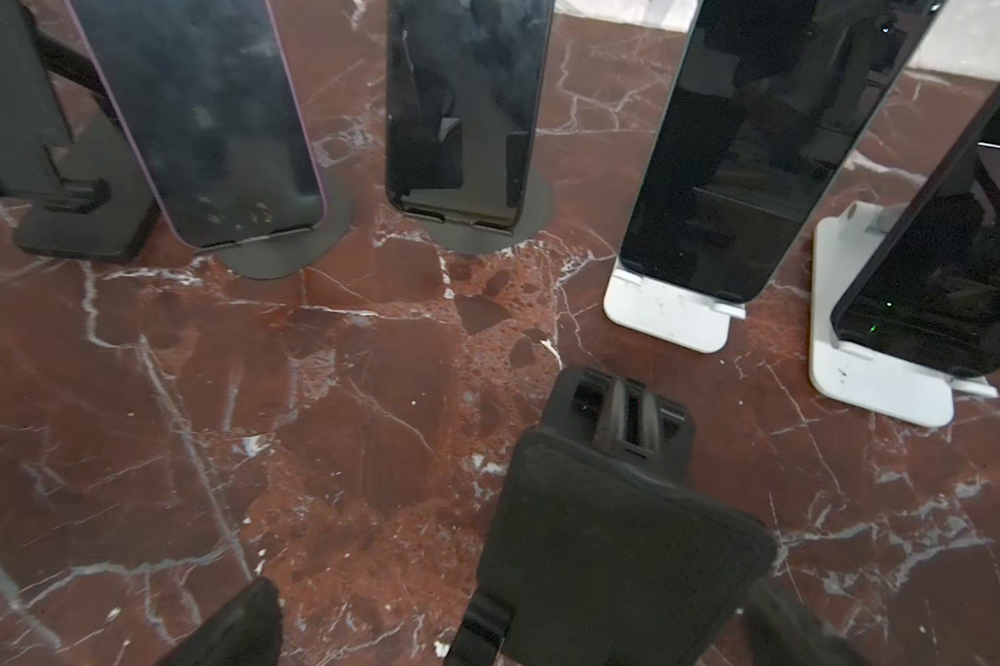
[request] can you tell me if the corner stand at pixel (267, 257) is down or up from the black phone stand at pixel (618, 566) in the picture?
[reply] Up
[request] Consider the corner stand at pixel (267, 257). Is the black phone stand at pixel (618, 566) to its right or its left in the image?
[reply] Right
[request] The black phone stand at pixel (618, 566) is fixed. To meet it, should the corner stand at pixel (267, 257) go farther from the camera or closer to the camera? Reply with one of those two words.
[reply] Closer
